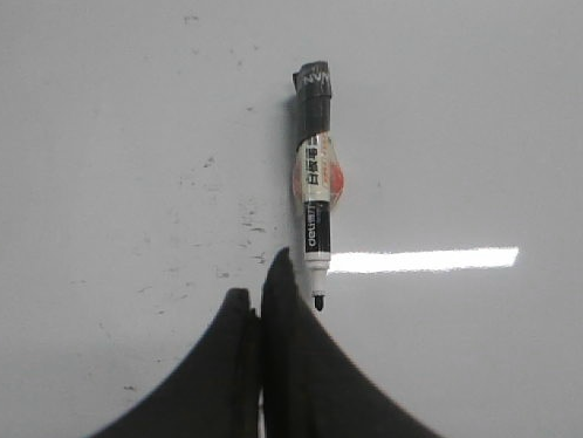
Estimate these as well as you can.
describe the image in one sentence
A black-and-white deli marker with its tip exposed lies against a pale, smudged surface with a bright strip of reflected light, and dark gripper fingers show at the bottom.
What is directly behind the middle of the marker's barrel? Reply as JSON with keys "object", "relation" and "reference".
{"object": "round reddish patch", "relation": "behind", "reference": "marker"}
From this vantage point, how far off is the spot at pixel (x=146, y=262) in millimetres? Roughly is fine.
The range from the camera to the spot at pixel (x=146, y=262) is 333 millimeters.
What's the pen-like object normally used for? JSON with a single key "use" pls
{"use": "writing or drawing on a whiteboard"}
